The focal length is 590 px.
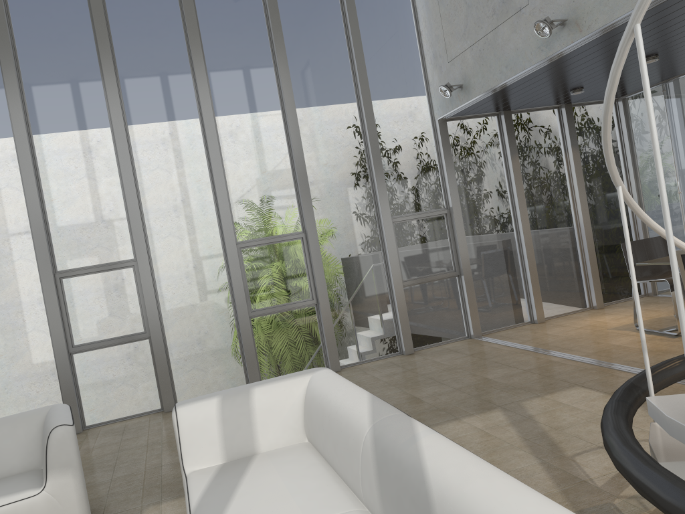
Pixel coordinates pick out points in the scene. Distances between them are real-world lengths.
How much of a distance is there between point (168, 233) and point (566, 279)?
5.02m

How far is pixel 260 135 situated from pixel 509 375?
3656 mm

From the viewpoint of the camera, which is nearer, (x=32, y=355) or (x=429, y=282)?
(x=32, y=355)

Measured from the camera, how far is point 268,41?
667cm

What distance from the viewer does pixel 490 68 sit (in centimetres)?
591

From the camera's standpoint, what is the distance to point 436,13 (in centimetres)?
674

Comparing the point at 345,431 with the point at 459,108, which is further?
the point at 459,108

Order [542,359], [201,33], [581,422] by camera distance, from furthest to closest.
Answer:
[201,33], [542,359], [581,422]

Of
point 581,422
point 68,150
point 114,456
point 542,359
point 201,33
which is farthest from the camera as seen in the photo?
point 201,33

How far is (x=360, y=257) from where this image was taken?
693 cm

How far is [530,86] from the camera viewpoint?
6.17 meters

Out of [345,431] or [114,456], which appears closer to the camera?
[345,431]

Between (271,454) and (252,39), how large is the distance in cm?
495

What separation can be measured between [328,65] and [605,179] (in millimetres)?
4028

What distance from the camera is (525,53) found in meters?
5.36

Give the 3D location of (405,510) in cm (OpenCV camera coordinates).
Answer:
(21, 82, 193)

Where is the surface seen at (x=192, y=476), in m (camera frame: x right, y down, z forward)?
(-0.77, 1.13, 3.06)

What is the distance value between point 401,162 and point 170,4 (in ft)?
10.1

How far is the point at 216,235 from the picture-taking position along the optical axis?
6457 mm

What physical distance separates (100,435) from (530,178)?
5.79m

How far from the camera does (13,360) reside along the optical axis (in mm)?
5857

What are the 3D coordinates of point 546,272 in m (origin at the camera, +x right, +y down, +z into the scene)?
(2.64, 0.19, 7.66)

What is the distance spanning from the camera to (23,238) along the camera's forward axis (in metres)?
5.91
